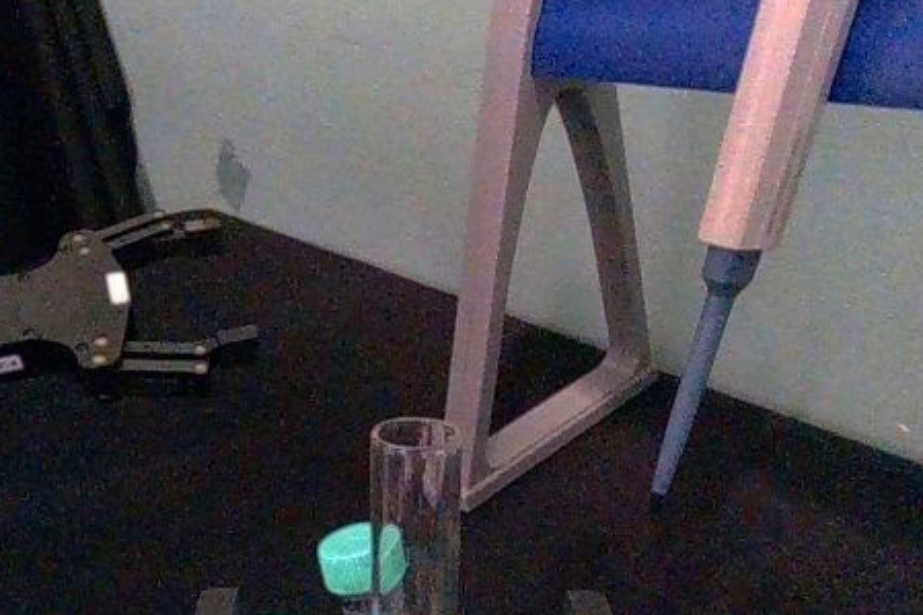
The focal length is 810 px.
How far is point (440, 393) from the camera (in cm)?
50.9
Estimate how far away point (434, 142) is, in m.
0.579
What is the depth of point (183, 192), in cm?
92.3
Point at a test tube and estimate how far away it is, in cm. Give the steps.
Position in the image: (432, 511)
Edge pixels: (371, 597), (455, 597)
Apparent size = 455 - 371 = 84 px
True size ≈ 1.5 cm
Distance = focal length · true size / apparent size = 810 · 1.5 / 84 = 14.5 cm
